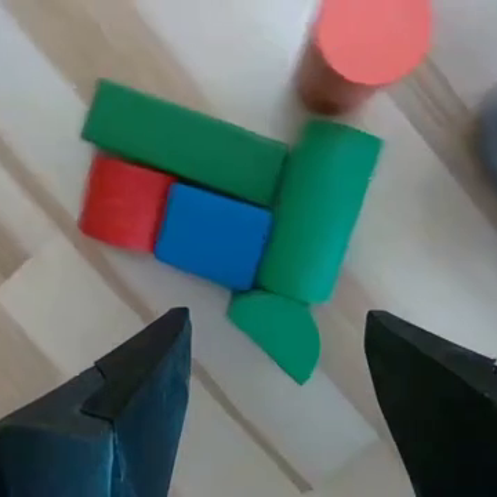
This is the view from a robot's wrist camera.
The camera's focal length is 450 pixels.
Q: If you measured the green block at x=160, y=135 with a tape, what would you get along its longest side, in inches?
A: roughly 2.9 inches
Q: Range to the red round block at x=127, y=188, in inches?
A: roughly 6.3 inches
Q: How wide does the hand have to open to take the red round block at x=127, y=188, in inches?
A: roughly 1.1 inches
Q: Tell me if the green block at x=160, y=135 is wider than 0.38 inches.
A: yes
